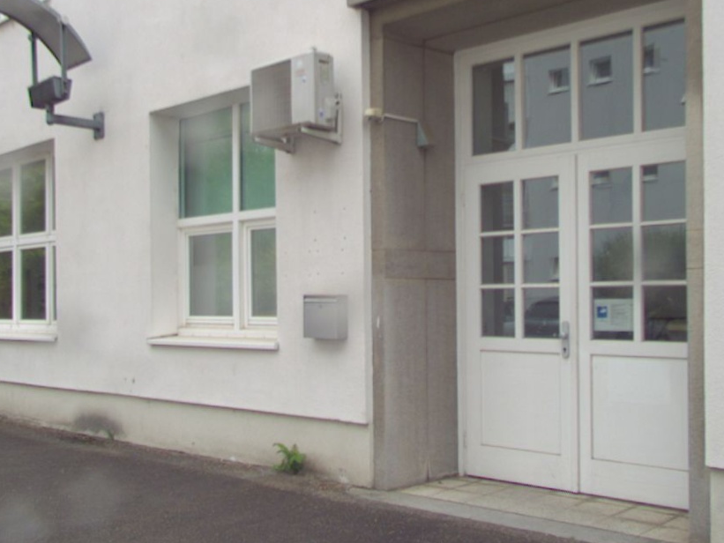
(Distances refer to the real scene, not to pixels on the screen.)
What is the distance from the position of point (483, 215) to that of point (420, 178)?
57cm

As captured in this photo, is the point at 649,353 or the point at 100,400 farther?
the point at 100,400

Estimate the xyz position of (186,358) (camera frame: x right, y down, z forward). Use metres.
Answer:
(-1.58, 0.76, 7.77)

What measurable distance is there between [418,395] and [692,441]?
6.03ft

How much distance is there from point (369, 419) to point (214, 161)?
3376 mm

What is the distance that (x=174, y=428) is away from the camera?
311 inches

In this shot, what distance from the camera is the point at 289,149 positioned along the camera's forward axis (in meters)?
6.91

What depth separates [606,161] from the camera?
6098 mm

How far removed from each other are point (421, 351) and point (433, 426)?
21.9 inches

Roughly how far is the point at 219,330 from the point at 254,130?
1810mm

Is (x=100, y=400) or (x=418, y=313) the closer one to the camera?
(x=418, y=313)

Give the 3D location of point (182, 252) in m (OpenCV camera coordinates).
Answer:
(-1.73, -0.18, 8.34)

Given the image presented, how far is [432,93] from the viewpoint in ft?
22.1

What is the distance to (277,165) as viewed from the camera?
7.45 m

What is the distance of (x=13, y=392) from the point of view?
394 inches

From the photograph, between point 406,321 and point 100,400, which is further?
point 100,400

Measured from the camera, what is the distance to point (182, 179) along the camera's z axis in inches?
331

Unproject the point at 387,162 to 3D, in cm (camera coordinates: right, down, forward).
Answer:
(17, -76, 636)

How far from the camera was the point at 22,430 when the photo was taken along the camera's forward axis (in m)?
9.44

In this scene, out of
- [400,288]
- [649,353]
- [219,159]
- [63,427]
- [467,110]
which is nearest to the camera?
[649,353]

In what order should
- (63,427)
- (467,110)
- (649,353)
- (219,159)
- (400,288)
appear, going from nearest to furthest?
(649,353) → (400,288) → (467,110) → (219,159) → (63,427)

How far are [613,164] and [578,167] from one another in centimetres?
23

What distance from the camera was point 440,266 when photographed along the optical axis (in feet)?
22.1
